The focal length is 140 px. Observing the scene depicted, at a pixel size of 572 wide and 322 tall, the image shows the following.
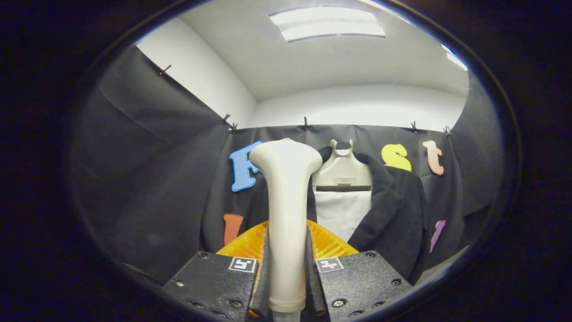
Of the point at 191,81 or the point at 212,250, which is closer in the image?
the point at 212,250

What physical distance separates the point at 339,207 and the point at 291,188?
158mm

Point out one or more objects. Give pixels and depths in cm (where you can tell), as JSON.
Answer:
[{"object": "black suit jacket", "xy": [393, 210], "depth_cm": 19.9}, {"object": "pale grey plastic hanger", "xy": [342, 171]}, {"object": "ceiling light panel", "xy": [328, 23]}, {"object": "black cloth wall", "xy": [147, 179]}, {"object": "cream plastic garment steamer", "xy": [286, 214], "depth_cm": 11.6}]

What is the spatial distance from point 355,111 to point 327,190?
4.180 ft

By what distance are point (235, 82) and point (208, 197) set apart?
1548 millimetres

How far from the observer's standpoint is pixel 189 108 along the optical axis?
25.26 inches

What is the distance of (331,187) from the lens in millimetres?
272

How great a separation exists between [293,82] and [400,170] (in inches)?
70.13

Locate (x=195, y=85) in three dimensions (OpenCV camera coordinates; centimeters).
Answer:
(-85.1, -80.6, 89.1)

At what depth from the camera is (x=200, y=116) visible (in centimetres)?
73.8

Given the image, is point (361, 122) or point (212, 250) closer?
point (212, 250)

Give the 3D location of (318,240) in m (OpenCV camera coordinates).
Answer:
(0.023, 0.072, 0.100)

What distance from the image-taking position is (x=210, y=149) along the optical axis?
0.813 metres

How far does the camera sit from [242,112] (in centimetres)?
163.2

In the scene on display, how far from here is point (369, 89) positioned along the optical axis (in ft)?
4.249

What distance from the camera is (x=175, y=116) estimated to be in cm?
55.3

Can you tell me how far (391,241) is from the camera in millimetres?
171

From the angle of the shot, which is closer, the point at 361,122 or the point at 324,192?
the point at 324,192
